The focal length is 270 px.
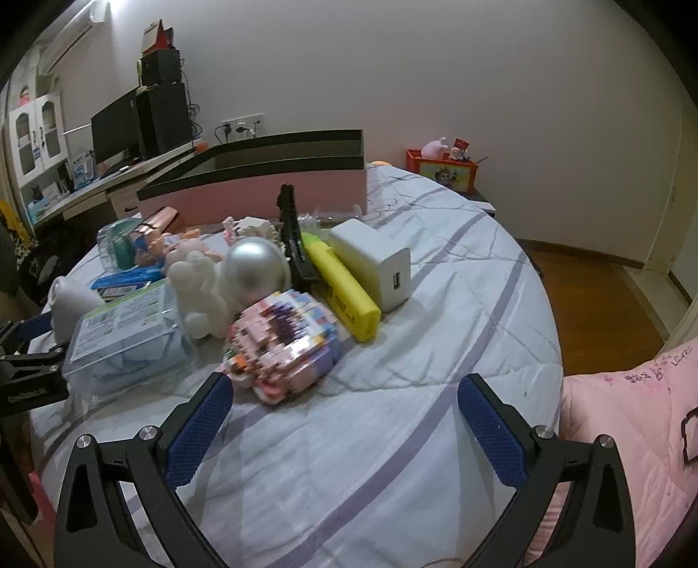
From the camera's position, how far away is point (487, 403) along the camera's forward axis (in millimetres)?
81

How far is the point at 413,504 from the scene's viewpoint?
7.5 centimetres

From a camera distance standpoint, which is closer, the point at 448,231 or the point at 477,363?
the point at 477,363

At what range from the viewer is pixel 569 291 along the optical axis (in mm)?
1199

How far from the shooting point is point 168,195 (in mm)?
242

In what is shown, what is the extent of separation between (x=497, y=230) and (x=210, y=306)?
252 millimetres

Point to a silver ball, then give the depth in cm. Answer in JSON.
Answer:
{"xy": [255, 267], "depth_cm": 13.9}

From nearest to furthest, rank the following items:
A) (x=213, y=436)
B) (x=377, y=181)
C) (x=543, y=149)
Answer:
(x=213, y=436) < (x=377, y=181) < (x=543, y=149)

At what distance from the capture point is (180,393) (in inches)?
4.45

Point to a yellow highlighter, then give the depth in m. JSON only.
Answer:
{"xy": [340, 289], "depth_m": 0.138}

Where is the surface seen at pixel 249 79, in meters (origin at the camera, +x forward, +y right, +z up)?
(0.954, -0.471, 1.106)

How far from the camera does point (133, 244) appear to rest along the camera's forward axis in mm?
198

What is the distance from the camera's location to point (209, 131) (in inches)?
44.68

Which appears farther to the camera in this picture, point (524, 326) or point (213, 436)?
point (524, 326)

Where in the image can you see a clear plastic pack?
[127,337]

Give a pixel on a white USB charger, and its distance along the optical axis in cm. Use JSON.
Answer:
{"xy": [375, 264], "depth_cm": 13.2}

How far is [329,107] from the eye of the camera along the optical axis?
3.531ft

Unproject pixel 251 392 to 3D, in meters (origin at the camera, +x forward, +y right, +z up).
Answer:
(0.115, -0.043, -0.043)

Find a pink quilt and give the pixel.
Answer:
(633, 420)

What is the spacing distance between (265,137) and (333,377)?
44.2 centimetres

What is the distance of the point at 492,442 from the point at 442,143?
4.296 ft

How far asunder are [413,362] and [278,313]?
68 mm
